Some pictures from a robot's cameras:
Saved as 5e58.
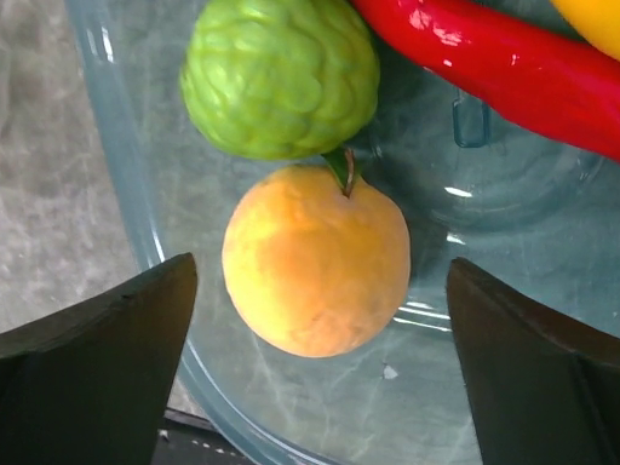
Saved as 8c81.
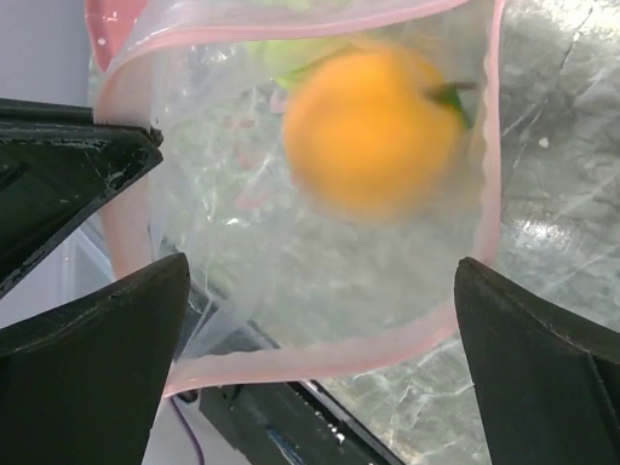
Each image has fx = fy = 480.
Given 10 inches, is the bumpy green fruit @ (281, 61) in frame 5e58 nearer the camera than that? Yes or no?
yes
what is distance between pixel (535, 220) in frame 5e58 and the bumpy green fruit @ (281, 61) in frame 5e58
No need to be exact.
approximately 5 inches
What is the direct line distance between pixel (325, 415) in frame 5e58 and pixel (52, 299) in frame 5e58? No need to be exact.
approximately 10 inches
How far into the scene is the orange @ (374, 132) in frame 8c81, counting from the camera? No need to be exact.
approximately 8 inches
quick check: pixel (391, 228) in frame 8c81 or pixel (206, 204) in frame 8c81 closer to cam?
pixel (391, 228) in frame 8c81
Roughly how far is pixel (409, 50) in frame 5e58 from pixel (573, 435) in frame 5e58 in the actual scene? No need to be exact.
approximately 5 inches
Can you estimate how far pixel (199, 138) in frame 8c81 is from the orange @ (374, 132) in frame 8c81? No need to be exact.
approximately 11 inches
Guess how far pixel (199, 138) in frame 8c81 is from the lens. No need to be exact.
approximately 18 inches
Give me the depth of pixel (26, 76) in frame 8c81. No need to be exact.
approximately 22 inches
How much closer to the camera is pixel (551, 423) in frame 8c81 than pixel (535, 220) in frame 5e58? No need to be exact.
4 inches
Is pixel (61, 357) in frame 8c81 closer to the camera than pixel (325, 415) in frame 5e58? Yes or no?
yes
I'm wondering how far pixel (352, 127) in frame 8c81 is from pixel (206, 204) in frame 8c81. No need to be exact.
approximately 12 inches
